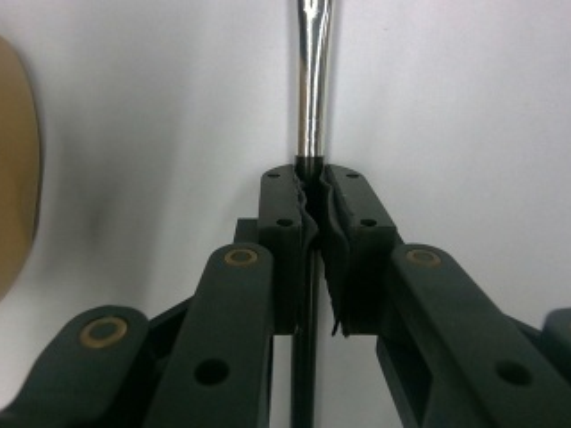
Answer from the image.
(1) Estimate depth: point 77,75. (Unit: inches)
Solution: Point 77,75 sits about 4 inches away.
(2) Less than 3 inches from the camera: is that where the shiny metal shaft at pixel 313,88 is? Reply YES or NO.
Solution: NO.
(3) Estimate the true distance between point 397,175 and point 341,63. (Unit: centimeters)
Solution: I'd say 3 centimeters.
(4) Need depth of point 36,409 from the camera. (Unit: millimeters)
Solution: Around 46 millimeters.
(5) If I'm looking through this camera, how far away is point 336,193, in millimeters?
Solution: I'd say 90 millimeters.
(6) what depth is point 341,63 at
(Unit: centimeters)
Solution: 10 centimeters from the camera.
